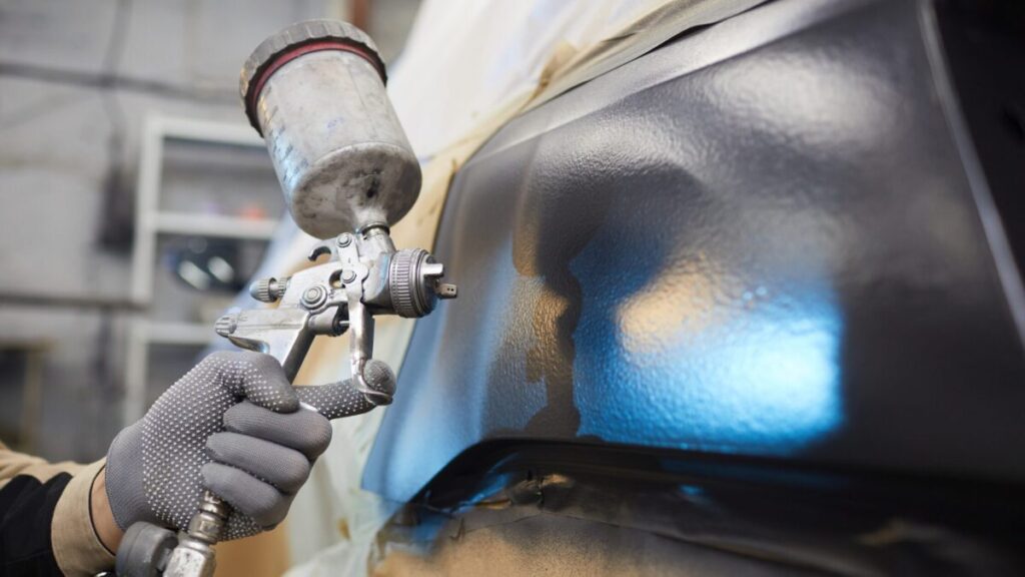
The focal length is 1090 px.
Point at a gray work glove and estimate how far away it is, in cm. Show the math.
Position in the image: (227, 444)
Endpoints: (107, 493), (393, 376)
Size in pixels = √((393 - 107)² + (493 - 376)²) = 309 px
Real size ≈ 18.0 cm
Distance = focal length · real size / size in pixels = 1090 · 18.0 / 309 = 63.5 cm
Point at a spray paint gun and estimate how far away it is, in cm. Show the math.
Position in the image: (330, 205)
Endpoints: (207, 575), (371, 41)
Size in pixels = √((371 - 207)² + (575 - 41)²) = 559 px
Real size ≈ 33.8 cm
Distance = focal length · real size / size in pixels = 1090 · 33.8 / 559 = 65.9 cm
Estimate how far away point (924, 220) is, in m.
0.462
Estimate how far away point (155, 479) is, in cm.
65.6
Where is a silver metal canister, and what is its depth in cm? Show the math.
Position in the image: (330, 127)
Endpoints: (289, 27), (371, 221)
Size in pixels = √((371 - 289)² + (221 - 27)²) = 211 px
Real size ≈ 13.0 cm
Distance = focal length · real size / size in pixels = 1090 · 13.0 / 211 = 67.2 cm
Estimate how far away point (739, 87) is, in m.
0.536
